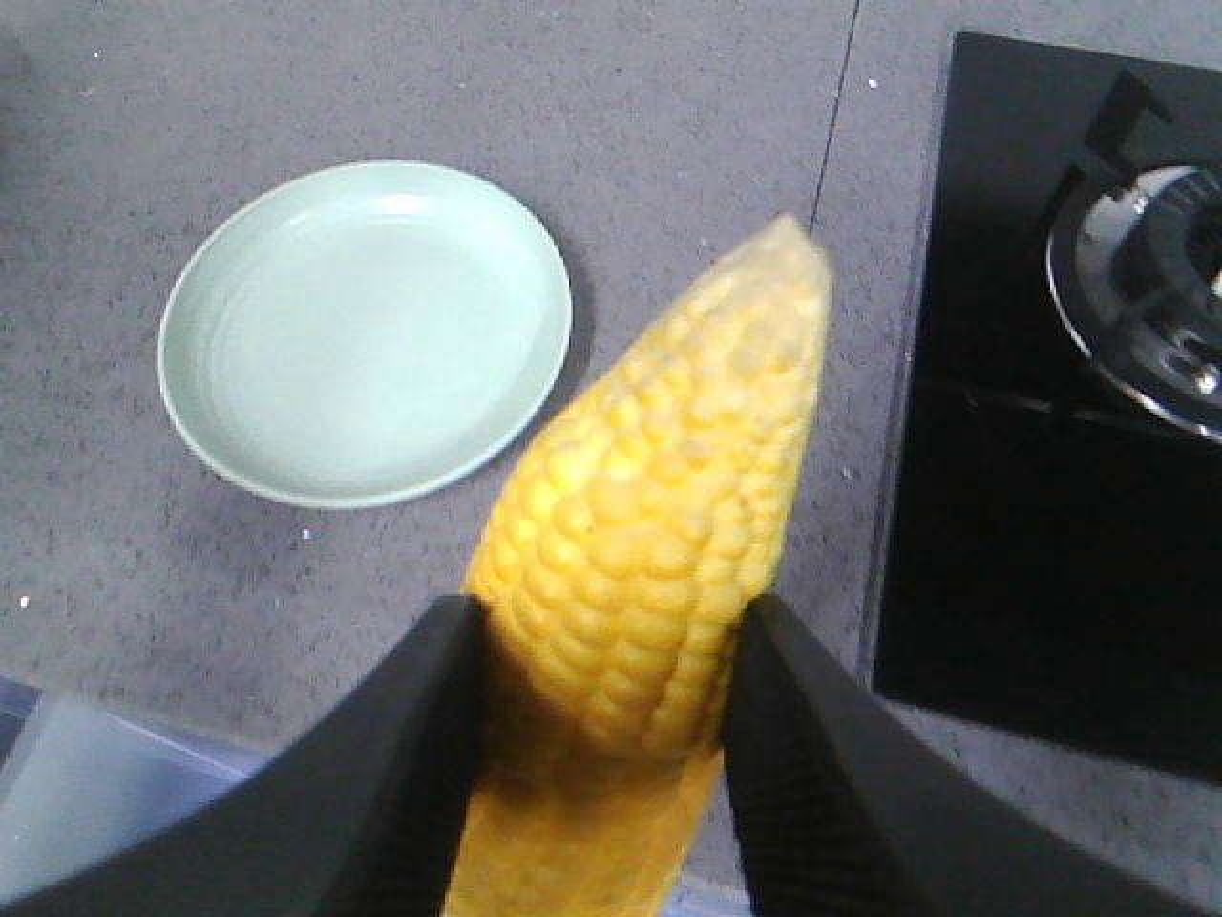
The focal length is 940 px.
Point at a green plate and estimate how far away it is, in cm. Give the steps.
Location: (365, 325)
Edges: (159, 335), (569, 335)
Apparent size = 569 - 159 = 410 px
True size ≈ 19.8 cm
Distance = focal length * true size / apparent size = 940 * 19.8 / 410 = 45.4 cm
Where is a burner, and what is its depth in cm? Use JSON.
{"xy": [1154, 289], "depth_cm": 44.9}
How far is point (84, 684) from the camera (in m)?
0.406
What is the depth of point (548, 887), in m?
0.116
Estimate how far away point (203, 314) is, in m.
0.470
